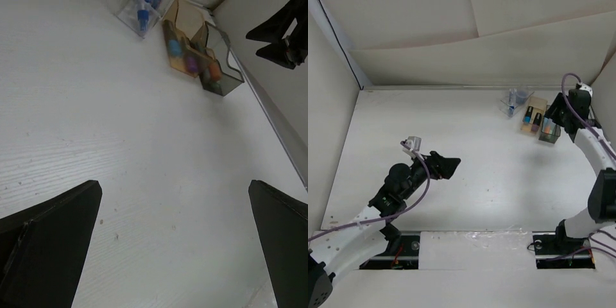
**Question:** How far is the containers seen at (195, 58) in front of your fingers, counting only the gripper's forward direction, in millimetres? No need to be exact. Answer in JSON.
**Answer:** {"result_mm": 421}

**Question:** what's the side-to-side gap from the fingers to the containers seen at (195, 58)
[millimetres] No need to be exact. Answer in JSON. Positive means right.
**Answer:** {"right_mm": 32}

